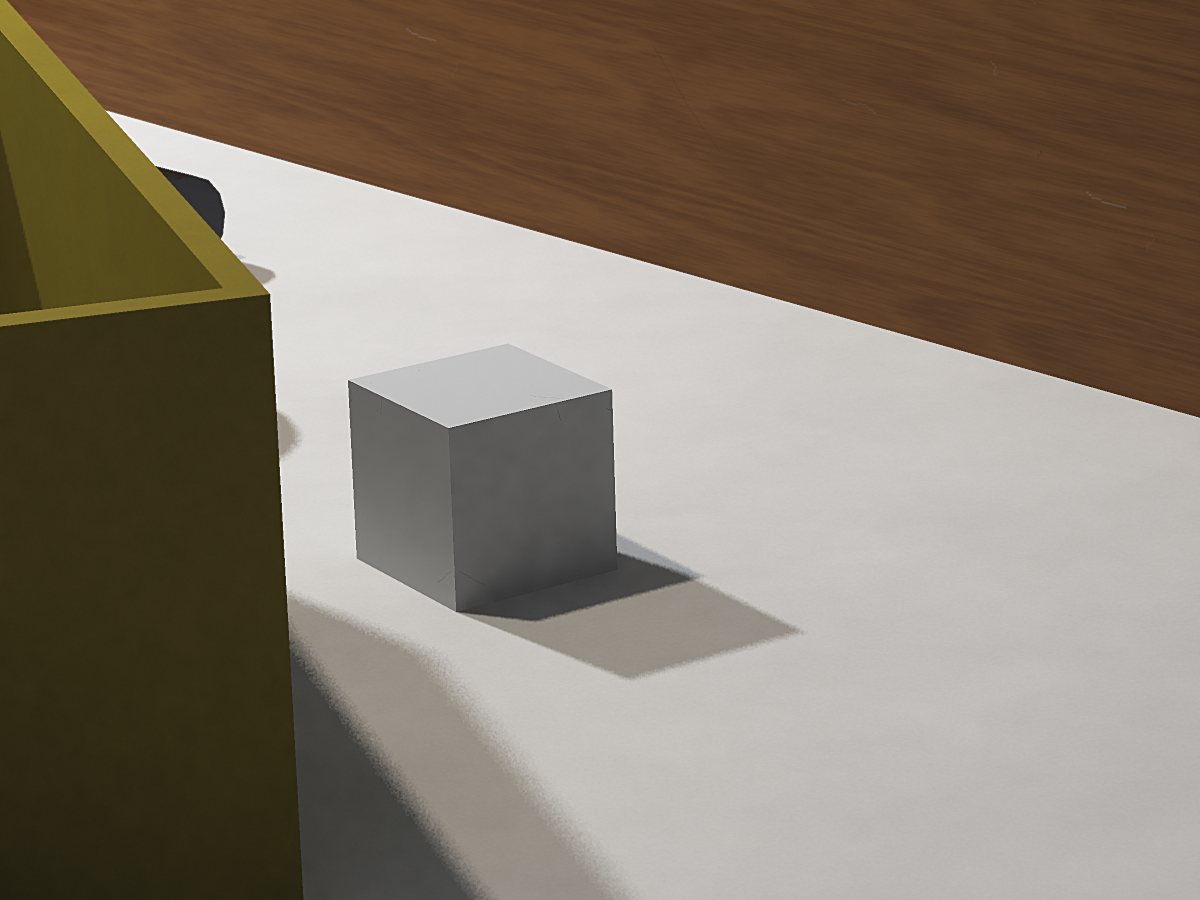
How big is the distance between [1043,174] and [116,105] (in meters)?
0.384

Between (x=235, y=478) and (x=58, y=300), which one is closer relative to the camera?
(x=235, y=478)

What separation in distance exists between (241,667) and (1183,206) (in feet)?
1.129

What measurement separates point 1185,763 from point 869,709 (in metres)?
0.068

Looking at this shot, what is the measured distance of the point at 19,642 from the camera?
79.1 cm

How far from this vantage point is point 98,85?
1.386 m

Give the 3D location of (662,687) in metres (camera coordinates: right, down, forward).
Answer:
(0.013, 0.049, 0.927)

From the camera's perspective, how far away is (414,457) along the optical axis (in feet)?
3.191

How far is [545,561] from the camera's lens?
0.981 meters

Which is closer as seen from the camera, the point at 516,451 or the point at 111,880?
the point at 111,880

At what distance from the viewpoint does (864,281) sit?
3.787ft

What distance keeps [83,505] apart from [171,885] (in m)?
0.076

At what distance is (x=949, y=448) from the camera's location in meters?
1.064

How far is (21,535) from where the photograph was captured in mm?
785

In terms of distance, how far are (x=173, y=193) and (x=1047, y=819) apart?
0.671ft

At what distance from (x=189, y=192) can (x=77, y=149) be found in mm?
306

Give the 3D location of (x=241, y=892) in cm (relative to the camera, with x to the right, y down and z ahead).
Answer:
(-6.5, 8.1, 82.0)

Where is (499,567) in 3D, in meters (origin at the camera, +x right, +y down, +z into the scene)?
(-0.022, 0.025, 0.975)

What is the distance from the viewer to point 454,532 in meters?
0.965

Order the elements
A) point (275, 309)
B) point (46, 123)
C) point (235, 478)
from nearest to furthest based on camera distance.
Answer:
point (235, 478) < point (46, 123) < point (275, 309)

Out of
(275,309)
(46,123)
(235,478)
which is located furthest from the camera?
(275,309)

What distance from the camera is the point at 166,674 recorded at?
2.631 feet
